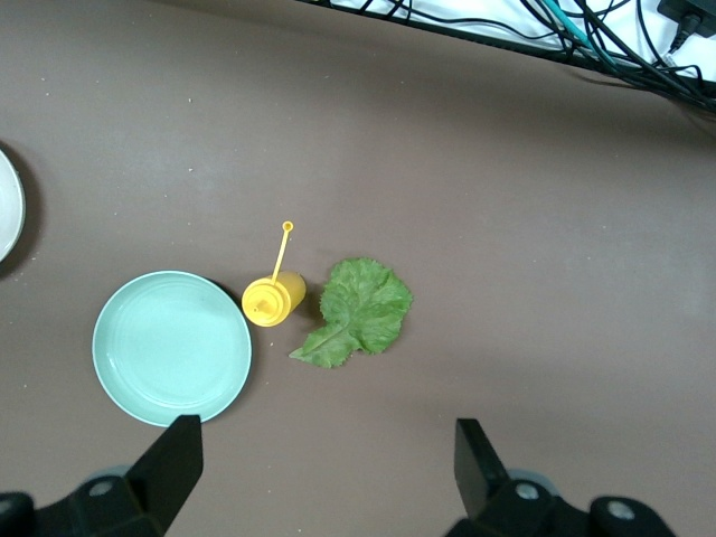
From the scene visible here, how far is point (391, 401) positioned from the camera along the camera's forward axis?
1.859ft

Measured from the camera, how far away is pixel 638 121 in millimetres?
557

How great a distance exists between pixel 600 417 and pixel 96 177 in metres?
0.73

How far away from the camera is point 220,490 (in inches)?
22.44

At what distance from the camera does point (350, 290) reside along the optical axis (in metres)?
0.55

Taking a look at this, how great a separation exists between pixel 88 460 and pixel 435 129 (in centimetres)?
63.0

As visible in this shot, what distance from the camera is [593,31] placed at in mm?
548

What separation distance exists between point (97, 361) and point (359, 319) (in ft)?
1.09

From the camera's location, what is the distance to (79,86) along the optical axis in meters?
0.55

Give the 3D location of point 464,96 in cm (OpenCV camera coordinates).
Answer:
(13.4, -22.4, 55.5)

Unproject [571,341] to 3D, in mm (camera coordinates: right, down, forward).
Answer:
(276, 93, 565)

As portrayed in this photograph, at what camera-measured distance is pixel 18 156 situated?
0.55m

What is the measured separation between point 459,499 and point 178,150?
587 mm

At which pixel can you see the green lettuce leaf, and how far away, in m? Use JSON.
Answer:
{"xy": [358, 311], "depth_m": 0.548}

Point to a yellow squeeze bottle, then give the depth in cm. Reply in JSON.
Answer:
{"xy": [271, 299], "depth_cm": 40.9}

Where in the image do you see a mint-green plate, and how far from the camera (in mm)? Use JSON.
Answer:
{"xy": [171, 348], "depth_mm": 554}

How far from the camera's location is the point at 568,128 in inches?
21.92
